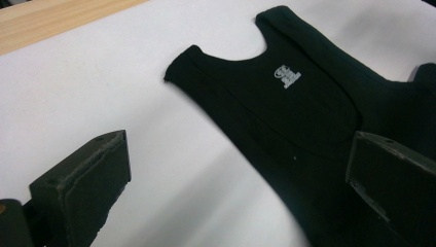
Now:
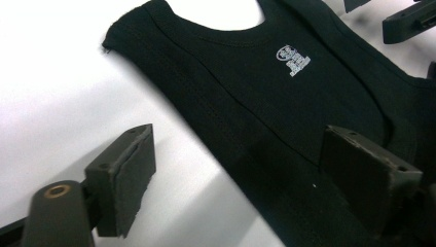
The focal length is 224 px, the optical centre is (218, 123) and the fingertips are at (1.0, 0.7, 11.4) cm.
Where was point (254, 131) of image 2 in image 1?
[256, 125]
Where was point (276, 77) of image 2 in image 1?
[273, 90]
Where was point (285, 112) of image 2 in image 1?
[278, 113]
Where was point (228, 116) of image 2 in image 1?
[240, 117]
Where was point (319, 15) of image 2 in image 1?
[310, 40]
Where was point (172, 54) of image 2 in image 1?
[204, 81]
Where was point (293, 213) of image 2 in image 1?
[278, 172]
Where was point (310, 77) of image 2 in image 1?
[299, 88]
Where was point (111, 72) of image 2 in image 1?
[169, 94]
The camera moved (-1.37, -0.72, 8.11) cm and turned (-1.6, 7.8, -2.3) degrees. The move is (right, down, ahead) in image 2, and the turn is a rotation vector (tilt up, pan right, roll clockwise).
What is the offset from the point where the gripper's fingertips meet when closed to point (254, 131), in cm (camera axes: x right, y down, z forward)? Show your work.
Same point in image 1: (256, 125)
Lens distortion: small
With the camera's turn undone = (256, 125) rotated by (1.6, -7.8, 2.3) degrees = (225, 120)
Shift in x = 225 - 254 = -29 px
Pixels from centre = 225 - 218 = 7 px
Depth = (focal length * move right - pixels from centre * move ahead) / shift = (224 * (-1.37) - 7 * 8.11) / (-29) = (-306.88 - 56.77) / (-29) = -363.65 / (-29) = 12.5 cm
Right of the camera = (x - centre x) * depth / focal length = (254 - 218) * 12.5 / 224 = 2.0 cm
Down from the camera = (y - centre y) * depth / focal length = (131 - 123) * 12.5 / 224 = 0.4 cm
Offset = (right, down, depth) - fingertips = (2.0, 0.4, 12.5) - (1.0, 0.7, 11.4) = (1.0, -0.3, 1.1) cm
Between the fingers? maybe
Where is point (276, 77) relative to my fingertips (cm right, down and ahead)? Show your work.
Same point in image 1: (273, 90)
Lens distortion: small
With the camera's turn undone = (273, 90) rotated by (1.6, -7.8, 2.3) degrees = (243, 86)
Shift in x = 243 - 276 = -33 px
Pixels from centre = 243 - 218 = 25 px
Depth = (focal length * move right - pixels from centre * move ahead) / shift = (224 * (-1.37) - 25 * 8.11) / (-33) = (-306.88 - 202.75) / (-33) = -509.63 / (-33) = 15.4 cm
Right of the camera = (x - centre x) * depth / focal length = (276 - 218) * 15.4 / 224 = 4.0 cm
Down from the camera = (y - centre y) * depth / focal length = (77 - 123) * 15.4 / 224 = -3.2 cm
Offset = (right, down, depth) - fingertips = (4.0, -3.2, 15.4) - (1.0, 0.7, 11.4) = (3.0, -3.9, 4.0) cm
Between the fingers? no
